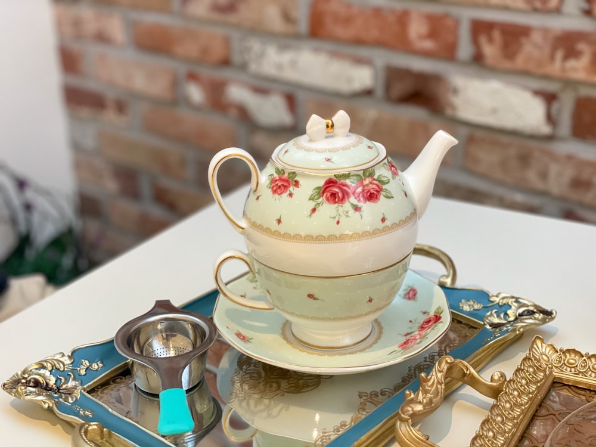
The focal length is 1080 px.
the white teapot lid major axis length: 7.1 cm.
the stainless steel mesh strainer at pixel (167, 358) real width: 5.7 cm.
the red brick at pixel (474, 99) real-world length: 19.5 cm.
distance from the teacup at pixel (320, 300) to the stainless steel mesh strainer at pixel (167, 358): 10.7 cm.
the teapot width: 14.5 cm.
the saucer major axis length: 15.7 cm.
